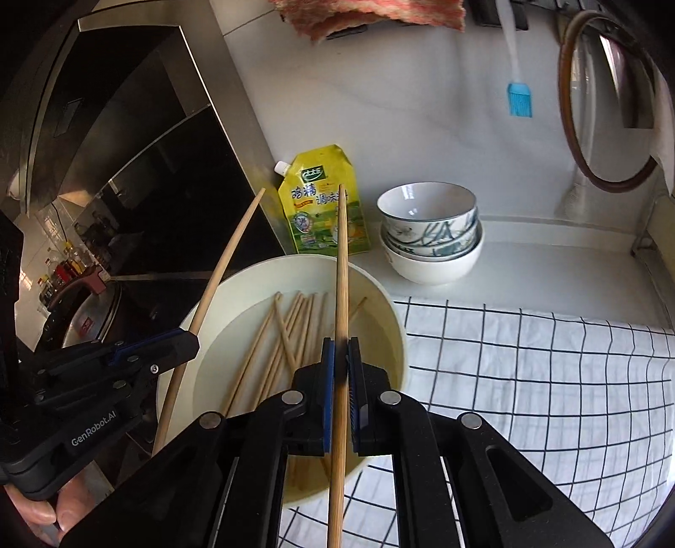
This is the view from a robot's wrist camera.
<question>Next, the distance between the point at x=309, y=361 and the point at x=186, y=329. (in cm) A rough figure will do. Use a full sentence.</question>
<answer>The straight-line distance between the point at x=309, y=361 and the point at x=186, y=329 is 17 cm.</answer>
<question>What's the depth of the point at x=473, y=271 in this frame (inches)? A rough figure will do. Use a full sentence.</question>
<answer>Seen from the camera, the point at x=473, y=271 lies at a depth of 13 in.</answer>
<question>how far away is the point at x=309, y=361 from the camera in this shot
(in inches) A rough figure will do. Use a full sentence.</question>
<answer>The estimated depth of the point at x=309, y=361 from the camera is 11 in.</answer>
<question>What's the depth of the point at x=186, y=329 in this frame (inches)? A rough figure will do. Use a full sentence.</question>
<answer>Along the camera's viewing axis, the point at x=186, y=329 is 12 in out.</answer>
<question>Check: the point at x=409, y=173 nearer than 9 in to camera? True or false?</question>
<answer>false</answer>
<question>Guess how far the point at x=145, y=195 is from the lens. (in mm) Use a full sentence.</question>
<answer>The point at x=145, y=195 appears at a camera distance of 368 mm.</answer>
